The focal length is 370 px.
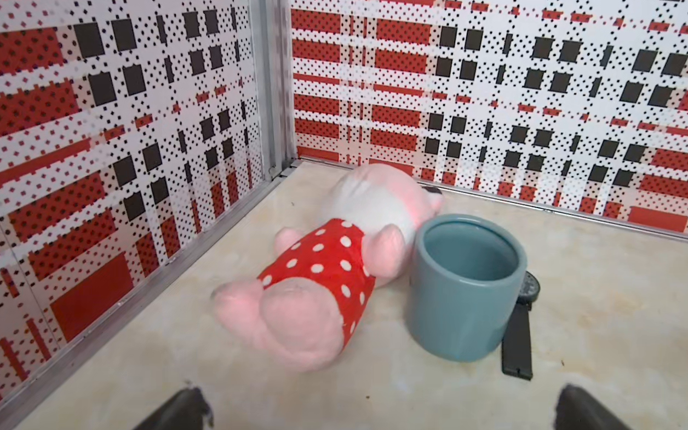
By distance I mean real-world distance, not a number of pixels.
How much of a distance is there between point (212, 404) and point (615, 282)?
0.359 meters

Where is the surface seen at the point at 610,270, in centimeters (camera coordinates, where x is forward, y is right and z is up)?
(34.9, 26.9, -5.3)

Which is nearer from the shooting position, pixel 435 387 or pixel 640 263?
pixel 435 387

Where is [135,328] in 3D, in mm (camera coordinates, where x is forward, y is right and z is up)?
(288, -150, -77)

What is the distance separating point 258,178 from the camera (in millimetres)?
553

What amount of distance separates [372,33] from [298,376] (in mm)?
383

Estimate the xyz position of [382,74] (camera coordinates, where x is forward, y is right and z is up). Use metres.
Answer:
(0.482, 0.054, 0.176)

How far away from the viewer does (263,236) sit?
1.248ft

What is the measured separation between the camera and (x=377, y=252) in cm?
24.8

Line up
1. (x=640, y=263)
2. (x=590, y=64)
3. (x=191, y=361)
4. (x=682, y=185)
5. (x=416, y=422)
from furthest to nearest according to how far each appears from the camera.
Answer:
1. (x=682, y=185)
2. (x=590, y=64)
3. (x=640, y=263)
4. (x=191, y=361)
5. (x=416, y=422)

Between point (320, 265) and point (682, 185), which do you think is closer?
point (320, 265)

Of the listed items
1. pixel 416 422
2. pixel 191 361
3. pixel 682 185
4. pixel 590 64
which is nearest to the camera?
pixel 416 422

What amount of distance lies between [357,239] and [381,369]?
0.086m

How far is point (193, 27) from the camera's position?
1.253ft

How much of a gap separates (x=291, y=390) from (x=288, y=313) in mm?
70

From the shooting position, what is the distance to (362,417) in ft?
0.765

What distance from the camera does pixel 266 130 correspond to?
53.0 centimetres

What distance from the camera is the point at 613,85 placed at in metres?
0.399

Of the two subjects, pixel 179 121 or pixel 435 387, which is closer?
pixel 435 387

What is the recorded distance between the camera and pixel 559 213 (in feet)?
1.499

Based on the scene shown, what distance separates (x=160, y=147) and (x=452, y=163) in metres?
0.362

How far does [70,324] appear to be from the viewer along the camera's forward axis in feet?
1.080

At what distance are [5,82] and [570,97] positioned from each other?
1.707ft
